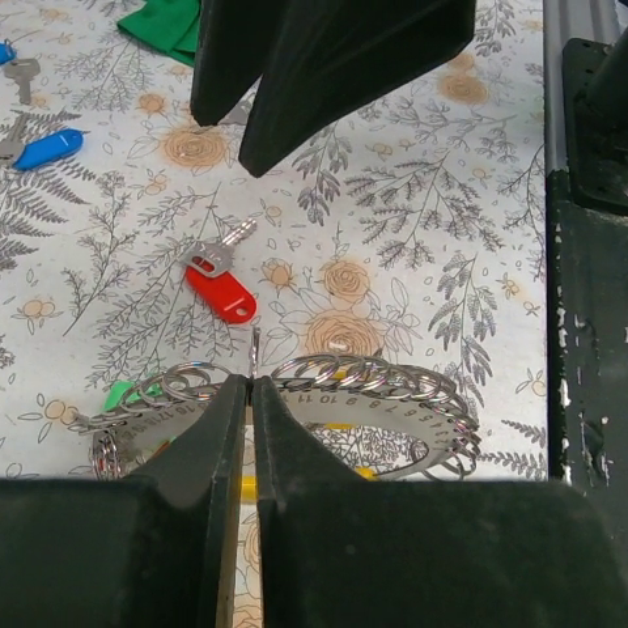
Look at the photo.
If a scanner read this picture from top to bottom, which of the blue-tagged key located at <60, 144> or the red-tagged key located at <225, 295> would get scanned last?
the red-tagged key

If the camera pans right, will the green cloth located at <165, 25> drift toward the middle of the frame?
no

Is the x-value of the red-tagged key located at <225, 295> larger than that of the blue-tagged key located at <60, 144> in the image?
yes

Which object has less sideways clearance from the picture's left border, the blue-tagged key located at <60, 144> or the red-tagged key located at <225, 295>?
the blue-tagged key

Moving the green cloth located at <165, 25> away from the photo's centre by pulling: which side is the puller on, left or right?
left

